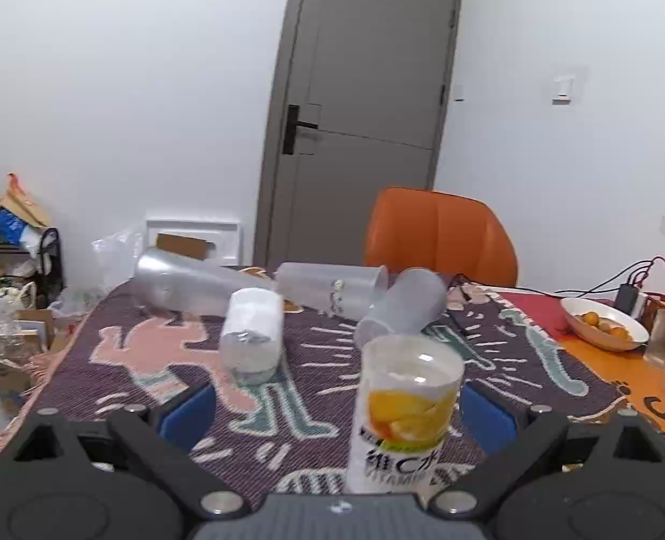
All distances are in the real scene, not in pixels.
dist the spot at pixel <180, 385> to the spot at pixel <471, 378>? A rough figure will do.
approximately 0.32 m
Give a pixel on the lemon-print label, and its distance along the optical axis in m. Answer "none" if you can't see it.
<405, 412>, 0.20 m
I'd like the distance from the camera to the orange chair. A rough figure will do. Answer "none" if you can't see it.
approximately 1.06 m
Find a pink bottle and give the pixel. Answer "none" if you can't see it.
none
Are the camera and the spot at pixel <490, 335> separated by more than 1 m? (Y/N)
N
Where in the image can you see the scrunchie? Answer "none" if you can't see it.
none
